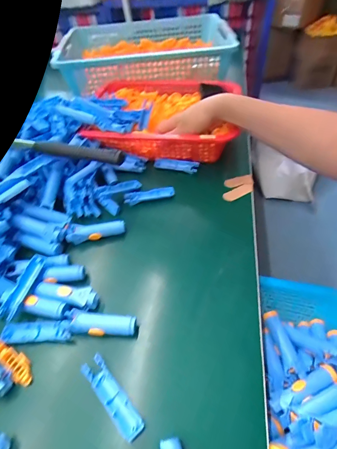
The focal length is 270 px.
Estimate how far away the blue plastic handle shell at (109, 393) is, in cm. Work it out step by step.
Opposite edges: (86, 363), (136, 438)
Real size ~ 8.3 cm
Size in pixels = sqrt((136 - 86)**2 + (438 - 363)**2) = 90 px
Distance from the camera = focal length * real size / size in pixels = 270 * 8.3 / 90 = 24.9 cm
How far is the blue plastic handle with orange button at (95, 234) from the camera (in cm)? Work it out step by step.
Opposite edges: (65, 235), (125, 230)
Real size ~ 8.3 cm
Size in pixels = sqrt((125 - 65)**2 + (235 - 230)**2) = 60 px
Distance from the camera = focal length * real size / size in pixels = 270 * 8.3 / 60 = 37.4 cm
